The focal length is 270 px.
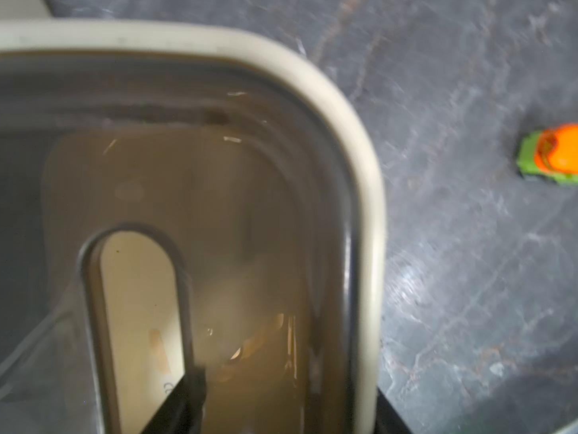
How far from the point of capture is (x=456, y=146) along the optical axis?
0.675 ft

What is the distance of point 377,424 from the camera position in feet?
0.222

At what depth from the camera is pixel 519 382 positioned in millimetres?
212

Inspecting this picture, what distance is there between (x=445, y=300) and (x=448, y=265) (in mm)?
26

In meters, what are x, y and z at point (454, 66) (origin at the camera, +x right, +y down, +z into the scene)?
(0.122, -0.104, 0.206)

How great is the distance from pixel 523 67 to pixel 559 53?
0.080ft

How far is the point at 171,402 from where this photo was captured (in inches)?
2.78

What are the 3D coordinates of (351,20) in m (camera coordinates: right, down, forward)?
(0.046, -0.137, 0.206)

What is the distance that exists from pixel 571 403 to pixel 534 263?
106 millimetres

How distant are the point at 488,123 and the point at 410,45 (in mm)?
79

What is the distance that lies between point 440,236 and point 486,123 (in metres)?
0.083

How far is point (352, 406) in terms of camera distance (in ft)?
0.271

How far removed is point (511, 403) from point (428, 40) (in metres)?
0.268

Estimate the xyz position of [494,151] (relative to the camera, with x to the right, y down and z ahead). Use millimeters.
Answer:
(151, -44, 204)

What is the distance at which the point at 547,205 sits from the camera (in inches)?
7.93

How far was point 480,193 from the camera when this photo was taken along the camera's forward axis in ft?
0.672

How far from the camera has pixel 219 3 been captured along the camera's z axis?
21.1 cm

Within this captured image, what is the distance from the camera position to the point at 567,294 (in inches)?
8.05
